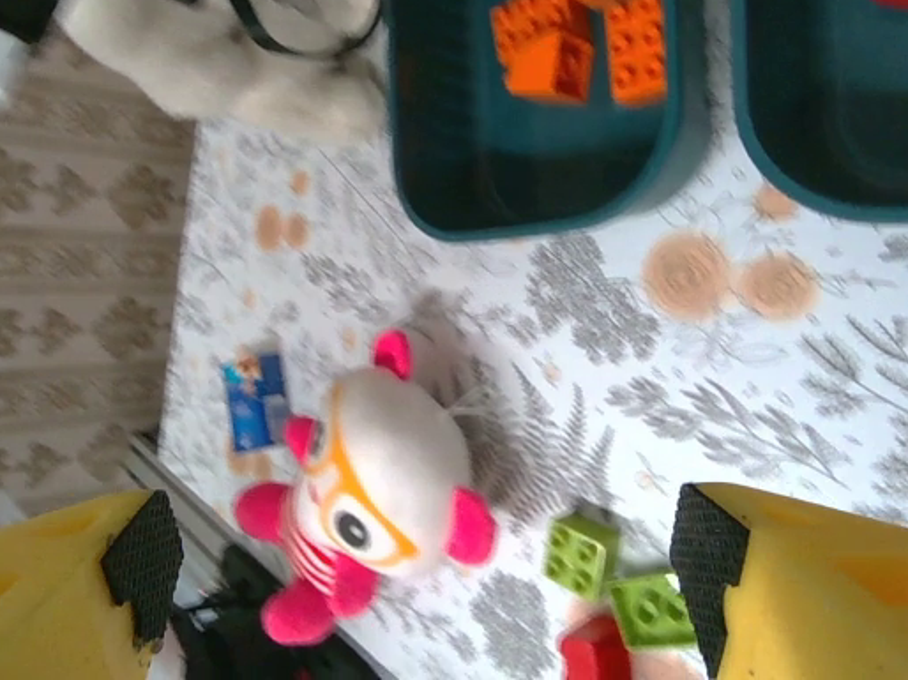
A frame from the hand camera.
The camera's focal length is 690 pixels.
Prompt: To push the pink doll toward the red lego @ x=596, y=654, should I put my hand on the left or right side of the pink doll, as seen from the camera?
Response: Left.

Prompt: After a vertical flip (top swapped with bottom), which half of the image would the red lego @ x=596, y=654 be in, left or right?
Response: Right.

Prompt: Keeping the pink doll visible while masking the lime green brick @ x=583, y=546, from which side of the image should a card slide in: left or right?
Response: Right.

